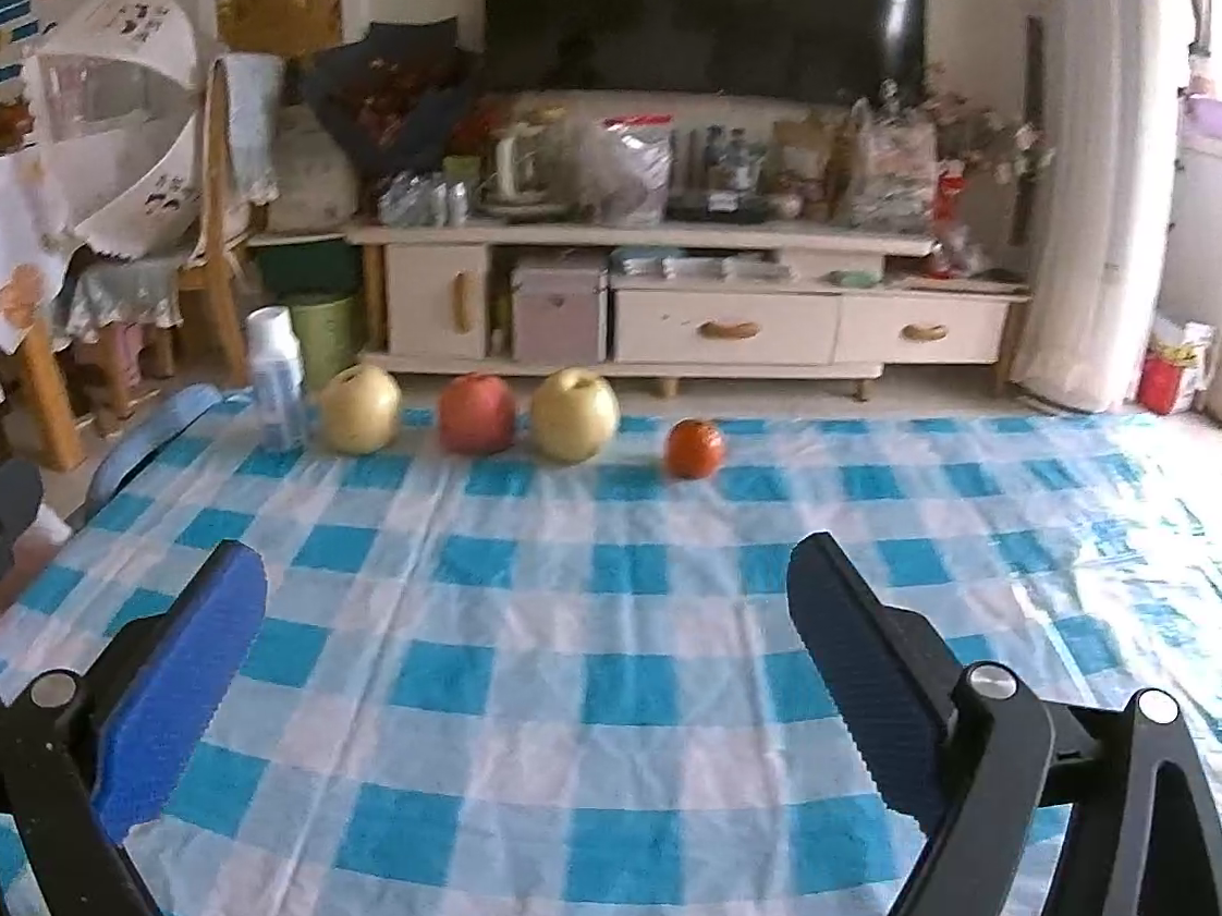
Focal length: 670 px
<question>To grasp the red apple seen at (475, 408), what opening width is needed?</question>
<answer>around 7.1 cm</answer>
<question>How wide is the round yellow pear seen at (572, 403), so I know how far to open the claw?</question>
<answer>around 7.7 cm</answer>
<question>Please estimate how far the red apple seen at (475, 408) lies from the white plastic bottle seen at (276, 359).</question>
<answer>around 18.8 cm</answer>
